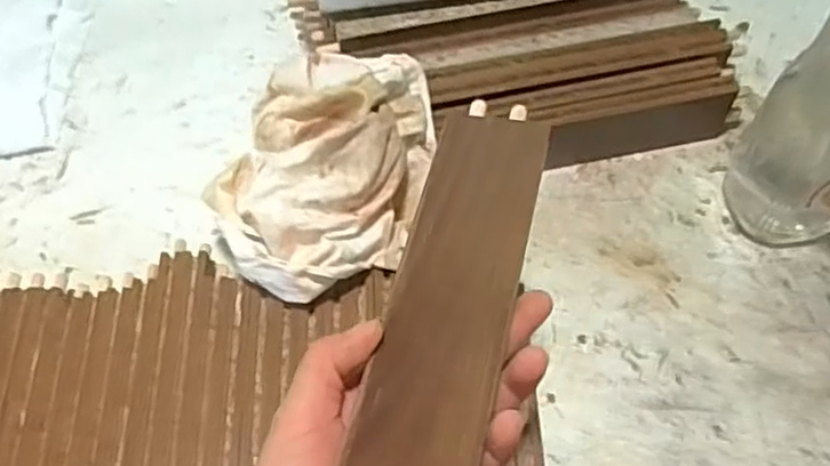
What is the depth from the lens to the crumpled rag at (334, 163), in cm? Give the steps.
Opposite edges: (300, 55), (300, 304)
True span across the view ~ 15.5 cm
Span in the image = 304 - 55 = 249 px
Focal length ~ 760 px
Distance = focal length * true span / span in the image = 760 * 15.5 / 249 = 47.3 cm
